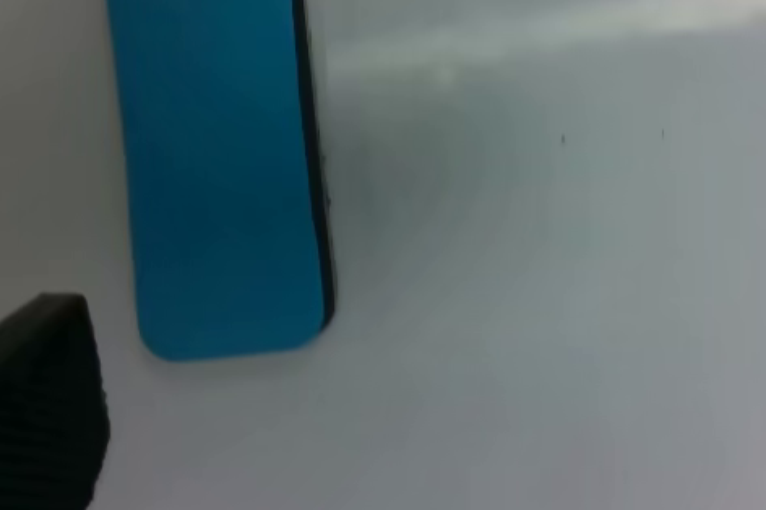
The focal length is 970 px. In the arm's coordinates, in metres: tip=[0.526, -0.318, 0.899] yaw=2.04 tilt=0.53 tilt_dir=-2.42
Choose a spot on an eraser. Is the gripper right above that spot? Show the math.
Eraser: at (223, 138)
Spot straight below the gripper: (555, 318)
Error right in the picture ≈ -0.086 m
Error up in the picture ≈ 0.048 m
Picture right, in the arm's axes = (cos(yaw), sin(yaw)) = (cos(2.04), sin(2.04)) = (-0.452, 0.892)
Picture up, in the arm's axes = (-sin(yaw), cos(yaw)) = (-0.892, -0.452)
Move = error right × picture right + error up × picture up = -0.086 × (-0.452, 0.892) + 0.048 × (-0.892, -0.452) = (-0.004, -0.098) m
Goal = tip + move = (0.526, -0.318) + (-0.004, -0.098) = (0.522, -0.416) m
Distance to move = √((-0.004)² + (-0.098)²) = 0.098 m
Lined up (within 0.02 m)? 0.098 ≥ 0.02, so no
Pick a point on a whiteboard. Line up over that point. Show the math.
Whiteboard: at (473, 424)
Spot straight below the gripper: (555, 318)
Error right in the picture ≈ -0.021 m
Error up in the picture ≈ -0.026 m
Picture right, in the arm's axes = (cos(yaw), sin(yaw)) = (cos(2.04), sin(2.04)) = (-0.452, 0.892)
Picture up, in the arm's axes = (-sin(yaw), cos(yaw)) = (-0.892, -0.452)
Move = error right × picture right + error up × picture up = -0.021 × (-0.452, 0.892) + (-0.026) × (-0.892, -0.452) = (0.033, -0.007) m
Goal = tip + move = (0.526, -0.318) + (0.033, -0.007) = (0.559, -0.325) m
Distance to move = √(0.033² + (-0.007)²) = 0.034 m
Lined up already (within 0.02 m)? 0.034 ≥ 0.02, so no
